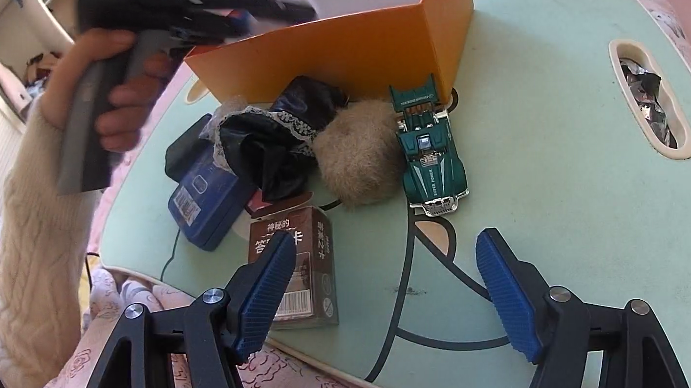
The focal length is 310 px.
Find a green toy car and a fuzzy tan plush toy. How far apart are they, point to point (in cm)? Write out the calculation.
Green toy car: pixel (433, 178), depth ≈ 13.9 cm
Fuzzy tan plush toy: pixel (357, 150), depth ≈ 15.3 cm
Gap across the image ≈ 3.9 cm
Depth gap = 15.3 − 13.9 = 1.4 cm
Distance = √(gap across the image² + depth gap²) = √(3.9² + 1.4²) = 4.1 cm
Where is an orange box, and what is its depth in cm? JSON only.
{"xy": [395, 11], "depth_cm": 14.1}
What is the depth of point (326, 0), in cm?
27.7
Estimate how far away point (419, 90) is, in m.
0.167
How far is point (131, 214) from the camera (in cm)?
25.6
